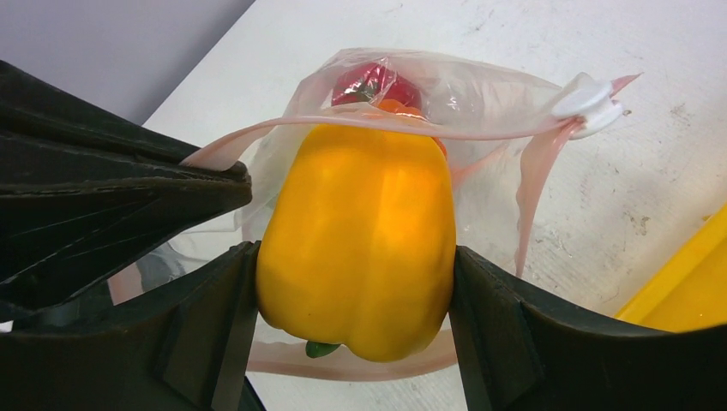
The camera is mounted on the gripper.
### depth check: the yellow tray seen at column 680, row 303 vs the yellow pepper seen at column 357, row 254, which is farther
The yellow tray is further away.

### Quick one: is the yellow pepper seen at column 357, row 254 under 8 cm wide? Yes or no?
Yes.

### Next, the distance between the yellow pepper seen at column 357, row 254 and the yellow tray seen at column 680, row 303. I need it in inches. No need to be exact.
The distance is about 11 in.

